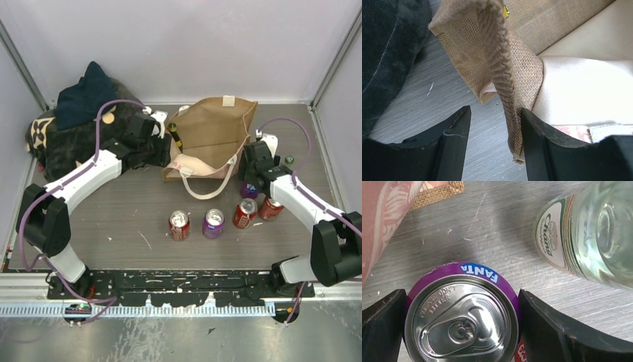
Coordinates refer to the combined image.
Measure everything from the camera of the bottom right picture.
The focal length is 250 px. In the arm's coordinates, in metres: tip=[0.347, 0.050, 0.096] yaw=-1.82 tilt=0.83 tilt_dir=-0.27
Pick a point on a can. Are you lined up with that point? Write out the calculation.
Can: pixel (459, 331)
Where the gripper would land, going straight down: (461, 296)
Offset right in the picture ≈ -0.002 m
Offset up in the picture ≈ -0.014 m
Picture right, in the arm's axes = (cos(yaw), sin(yaw)) = (cos(-1.82), sin(-1.82)) = (-0.247, -0.969)
Picture up, in the arm's axes = (-sin(yaw), cos(yaw)) = (0.969, -0.247)
Move = offset right × picture right + offset up × picture up = -0.002 × (-0.247, -0.969) + (-0.014) × (0.969, -0.247) = (-0.013, 0.005) m
Goal = tip + move = (0.347, 0.050) + (-0.013, 0.005) = (0.334, 0.055) m
Length of the move = √((-0.013)² + 0.005²) = 0.014 m
Lined up (within 0.02 m)? 0.014 < 0.02, so yes
